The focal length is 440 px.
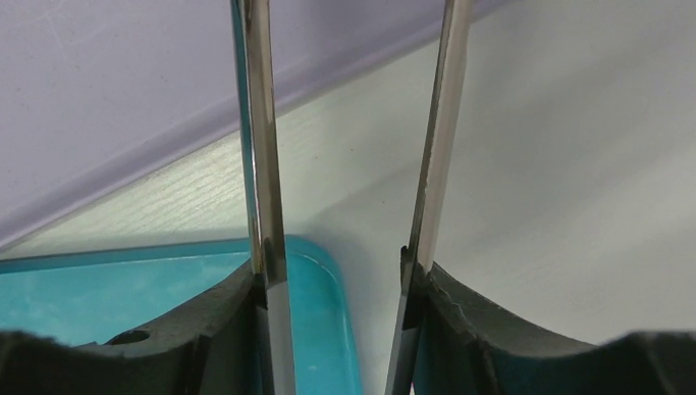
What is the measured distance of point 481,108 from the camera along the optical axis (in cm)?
15.3

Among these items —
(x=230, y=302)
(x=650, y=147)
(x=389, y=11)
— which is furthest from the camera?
(x=650, y=147)

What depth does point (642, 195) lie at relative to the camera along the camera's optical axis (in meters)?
0.168

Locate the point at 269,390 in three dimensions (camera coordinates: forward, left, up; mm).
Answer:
(112, 20, -50)

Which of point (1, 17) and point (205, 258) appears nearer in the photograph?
point (1, 17)

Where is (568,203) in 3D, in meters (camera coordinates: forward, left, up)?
(0.169, -0.085, -0.002)

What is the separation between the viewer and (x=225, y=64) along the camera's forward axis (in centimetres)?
14.4

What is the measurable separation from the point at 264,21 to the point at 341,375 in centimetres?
15.4

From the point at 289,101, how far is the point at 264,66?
1.4 cm

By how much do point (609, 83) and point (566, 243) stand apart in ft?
0.208

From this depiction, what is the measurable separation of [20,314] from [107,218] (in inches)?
2.62

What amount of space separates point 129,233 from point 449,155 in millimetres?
127

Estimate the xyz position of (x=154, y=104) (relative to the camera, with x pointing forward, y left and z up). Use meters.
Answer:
(0.149, 0.066, 0.032)

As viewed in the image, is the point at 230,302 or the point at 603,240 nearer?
the point at 230,302

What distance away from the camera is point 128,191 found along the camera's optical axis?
165mm

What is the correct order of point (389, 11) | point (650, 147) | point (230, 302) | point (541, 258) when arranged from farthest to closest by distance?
point (541, 258), point (650, 147), point (389, 11), point (230, 302)

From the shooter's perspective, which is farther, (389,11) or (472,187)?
(472,187)

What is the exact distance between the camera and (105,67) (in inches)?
5.67

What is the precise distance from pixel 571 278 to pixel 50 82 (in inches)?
8.26

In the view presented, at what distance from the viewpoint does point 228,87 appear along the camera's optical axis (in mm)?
147

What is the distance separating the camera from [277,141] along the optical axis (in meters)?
0.157

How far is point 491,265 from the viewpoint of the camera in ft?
0.594

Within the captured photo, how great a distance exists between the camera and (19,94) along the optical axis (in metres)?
0.148
